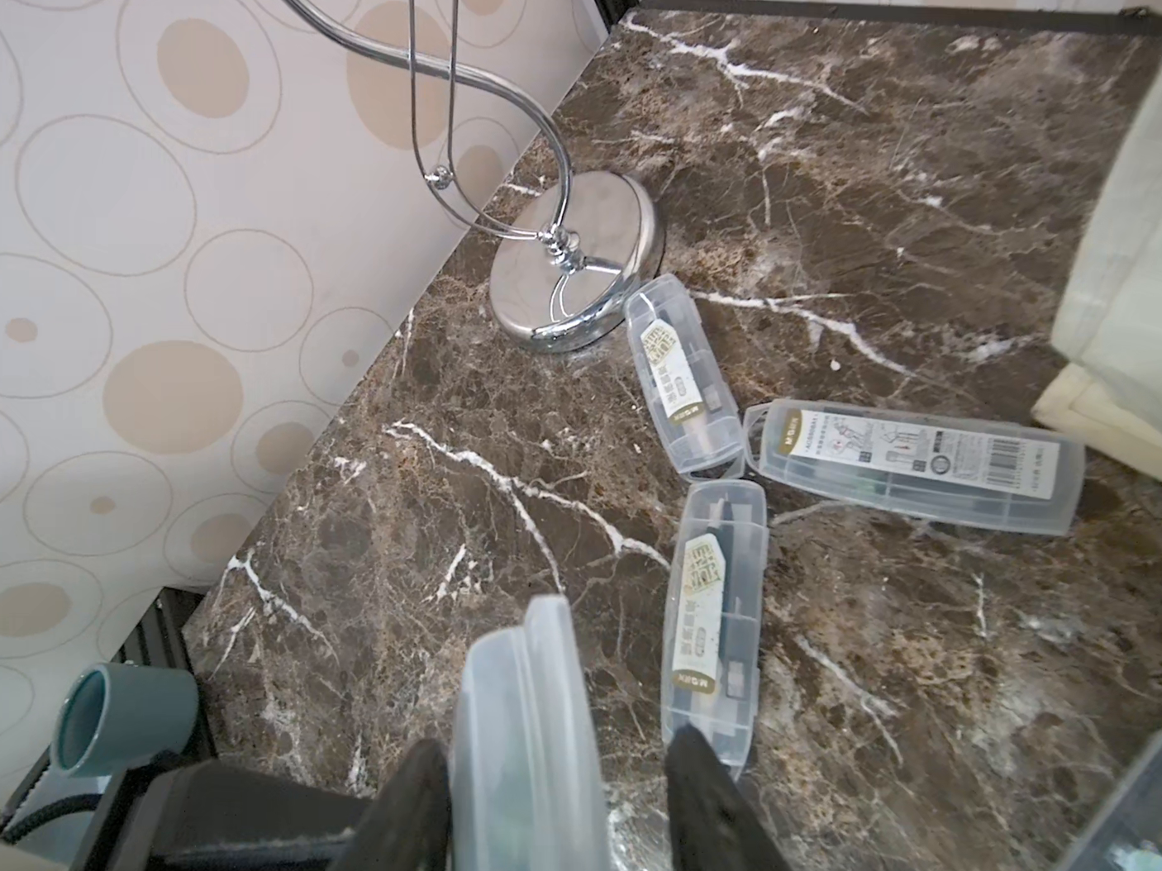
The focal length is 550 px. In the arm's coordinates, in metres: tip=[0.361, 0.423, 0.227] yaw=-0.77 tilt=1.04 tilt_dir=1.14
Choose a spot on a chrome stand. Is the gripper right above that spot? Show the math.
Chrome stand: at (583, 244)
Spot straight below the gripper: (558, 761)
Gap right in the image: about -0.079 m, after correcting for the viewing angle (in raw pixels, the point is right of the landing spot)
Gap up in the image: about 0.315 m
Image right, in the arm's axes = (cos(yaw), sin(yaw)) = (cos(-0.77), sin(-0.77)) = (0.718, -0.696)
Image up, in the arm's axes = (-sin(yaw), cos(yaw)) = (0.696, 0.718)
Move = gap right * image right + gap up * image up = -0.079 * (0.718, -0.696) + 0.315 * (0.696, 0.718) = (0.163, 0.281) m
Target = tip + move = (0.361, 0.423) + (0.163, 0.281) = (0.524, 0.704) m
Distance to move = sqrt(0.163^2 + 0.281^2) = 0.325 m
Lined up (within 0.02 m)? 0.325 >= 0.02, so no
